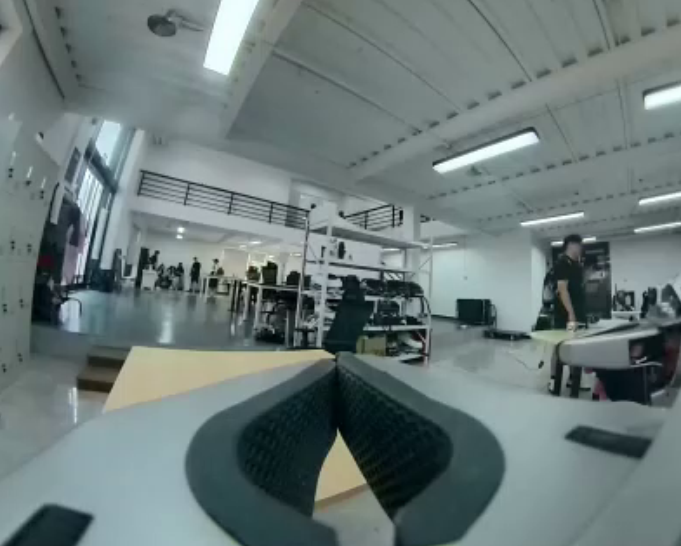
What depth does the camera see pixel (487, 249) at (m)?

Pixel (487, 249) sits about 5.370m away.

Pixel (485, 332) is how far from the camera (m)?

About 5.566m from the camera.

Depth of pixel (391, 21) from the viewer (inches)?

Roughly 48.2in.

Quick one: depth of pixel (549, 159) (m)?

2.604m, roughly.

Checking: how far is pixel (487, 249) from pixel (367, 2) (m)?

Looks like 5.383m.

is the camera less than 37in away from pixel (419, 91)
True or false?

false

